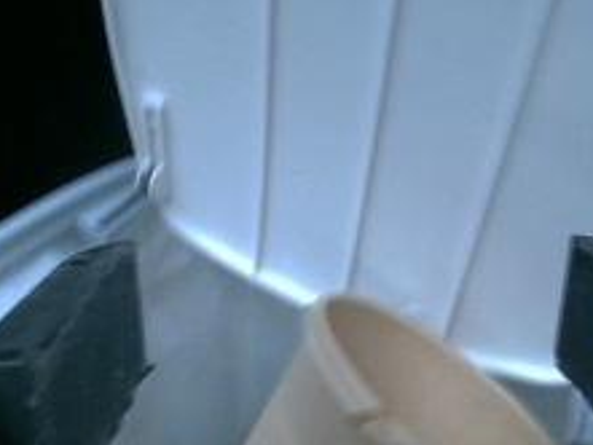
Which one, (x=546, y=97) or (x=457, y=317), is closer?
(x=546, y=97)

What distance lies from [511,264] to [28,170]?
50.56 inches

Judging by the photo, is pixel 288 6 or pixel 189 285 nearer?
pixel 288 6

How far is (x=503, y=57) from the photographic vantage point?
0.129 m

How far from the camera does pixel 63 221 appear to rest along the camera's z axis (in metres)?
0.182

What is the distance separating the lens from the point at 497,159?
0.462ft

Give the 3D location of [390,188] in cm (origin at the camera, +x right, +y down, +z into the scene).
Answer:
(2.6, -0.9, 16.0)

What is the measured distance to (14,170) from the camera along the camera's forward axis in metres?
1.255

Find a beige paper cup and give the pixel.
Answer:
[406,443]

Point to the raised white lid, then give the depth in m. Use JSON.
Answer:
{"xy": [484, 81], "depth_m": 0.134}

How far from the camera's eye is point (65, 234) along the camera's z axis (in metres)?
0.183

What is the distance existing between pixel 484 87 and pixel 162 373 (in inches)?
6.77

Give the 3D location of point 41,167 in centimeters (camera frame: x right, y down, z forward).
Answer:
(-55.1, -11.9, 126.6)

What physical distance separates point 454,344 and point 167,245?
0.349ft

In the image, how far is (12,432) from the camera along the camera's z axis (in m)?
0.069

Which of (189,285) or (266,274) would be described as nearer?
(266,274)

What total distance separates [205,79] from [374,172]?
0.057m

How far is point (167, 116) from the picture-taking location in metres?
0.186

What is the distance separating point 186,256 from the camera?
0.220 metres
